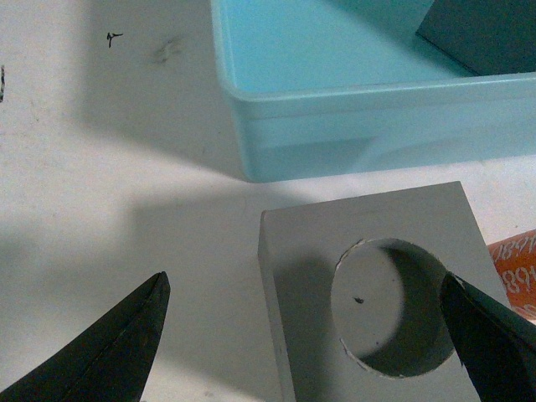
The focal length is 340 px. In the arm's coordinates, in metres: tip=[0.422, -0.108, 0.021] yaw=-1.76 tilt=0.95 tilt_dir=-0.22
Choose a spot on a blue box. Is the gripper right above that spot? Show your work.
Blue box: pixel (313, 105)
Spot straight below the gripper: (286, 290)
Gap right in the image ≈ 0.009 m
Gap up in the image ≈ 0.070 m
Image right, in the arm's axes = (cos(yaw), sin(yaw)) = (cos(-1.76), sin(-1.76)) = (-0.188, -0.982)
Image up, in the arm's axes = (-sin(yaw), cos(yaw)) = (0.982, -0.188)
Move = gap right × image right + gap up × image up = 0.009 × (-0.188, -0.982) + 0.070 × (0.982, -0.188) = (0.067, -0.022) m
Goal = tip + move = (0.422, -0.108) + (0.067, -0.022) = (0.489, -0.130) m
Distance to move = √(0.067² + (-0.022)²) = 0.071 m
Lined up (within 0.02 m)? 0.071 ≥ 0.02, so no
